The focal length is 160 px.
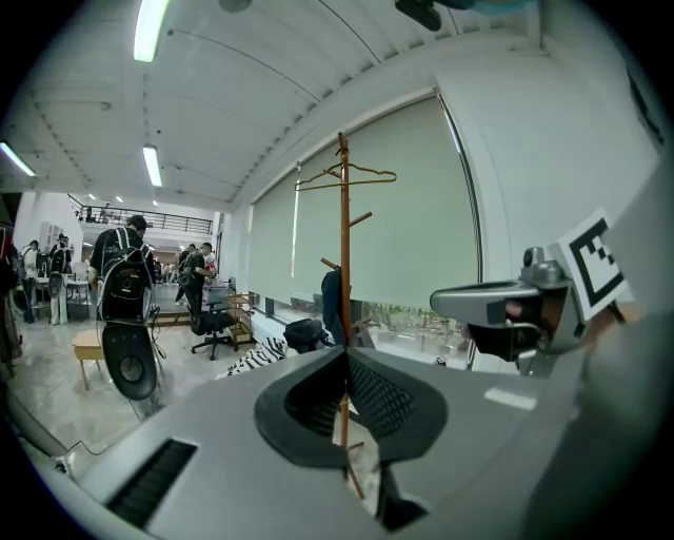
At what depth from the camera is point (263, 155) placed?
79.10 inches

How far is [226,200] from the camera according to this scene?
328.6 centimetres

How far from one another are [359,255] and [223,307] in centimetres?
229.8

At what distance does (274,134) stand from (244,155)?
0.68 m

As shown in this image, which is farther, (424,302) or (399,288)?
(399,288)

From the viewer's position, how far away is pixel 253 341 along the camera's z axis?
7.428 ft

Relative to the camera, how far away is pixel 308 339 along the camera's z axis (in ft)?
4.37

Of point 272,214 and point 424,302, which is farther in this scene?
point 272,214

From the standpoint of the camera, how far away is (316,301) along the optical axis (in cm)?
199.4

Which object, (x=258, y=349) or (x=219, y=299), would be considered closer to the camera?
(x=258, y=349)

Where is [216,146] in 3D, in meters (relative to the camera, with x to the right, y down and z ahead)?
(-1.750, -1.756, 1.590)

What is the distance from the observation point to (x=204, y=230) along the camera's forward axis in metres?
4.27

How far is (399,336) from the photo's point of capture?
4.214 feet

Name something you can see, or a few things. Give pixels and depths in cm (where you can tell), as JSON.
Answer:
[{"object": "bare hanger", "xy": [348, 177]}, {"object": "dark garment", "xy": [332, 301], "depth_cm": 54.1}]

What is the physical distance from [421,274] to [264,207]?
8.651 ft

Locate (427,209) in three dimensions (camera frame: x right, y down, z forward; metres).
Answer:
(0.557, -0.381, 0.905)

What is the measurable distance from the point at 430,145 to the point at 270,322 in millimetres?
2728

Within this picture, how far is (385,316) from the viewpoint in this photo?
4.430ft
